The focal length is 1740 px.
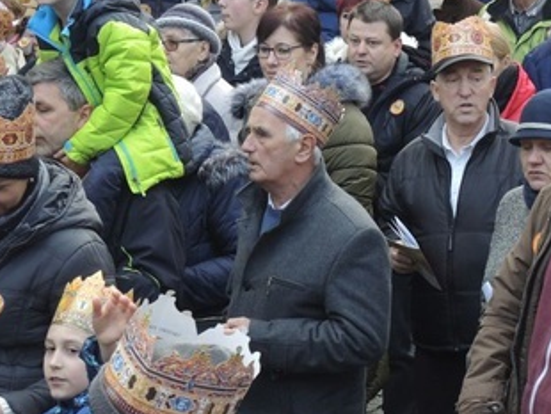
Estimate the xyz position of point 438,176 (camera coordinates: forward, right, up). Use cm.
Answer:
(660, 62, 12)

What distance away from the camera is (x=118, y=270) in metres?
6.22

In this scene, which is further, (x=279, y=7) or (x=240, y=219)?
(x=279, y=7)

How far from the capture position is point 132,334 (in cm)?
375

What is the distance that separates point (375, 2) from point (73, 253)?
3.32 m

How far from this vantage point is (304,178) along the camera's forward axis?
5409 mm

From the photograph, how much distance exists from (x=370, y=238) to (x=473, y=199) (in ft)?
4.25

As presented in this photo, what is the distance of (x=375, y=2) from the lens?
7.95 m

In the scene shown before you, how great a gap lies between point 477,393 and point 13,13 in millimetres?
4814

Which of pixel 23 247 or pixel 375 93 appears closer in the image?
pixel 23 247

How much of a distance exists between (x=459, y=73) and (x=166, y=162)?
3.90 feet

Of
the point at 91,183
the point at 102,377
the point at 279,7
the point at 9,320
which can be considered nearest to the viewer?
the point at 102,377

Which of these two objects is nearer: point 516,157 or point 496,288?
point 496,288

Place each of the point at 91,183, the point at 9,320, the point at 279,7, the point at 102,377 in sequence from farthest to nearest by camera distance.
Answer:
the point at 279,7, the point at 91,183, the point at 9,320, the point at 102,377

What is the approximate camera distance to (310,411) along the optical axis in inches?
211

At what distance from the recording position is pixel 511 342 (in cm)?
496

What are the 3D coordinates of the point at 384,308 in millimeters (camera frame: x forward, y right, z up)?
(5320, 336, -311)

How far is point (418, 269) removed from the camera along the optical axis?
6517mm

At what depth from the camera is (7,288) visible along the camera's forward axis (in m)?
4.94

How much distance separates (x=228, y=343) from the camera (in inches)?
149

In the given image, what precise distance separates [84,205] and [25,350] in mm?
475

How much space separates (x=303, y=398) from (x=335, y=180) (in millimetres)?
1771

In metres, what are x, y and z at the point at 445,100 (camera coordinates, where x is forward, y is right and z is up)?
(6.67, 0.65, 0.41)
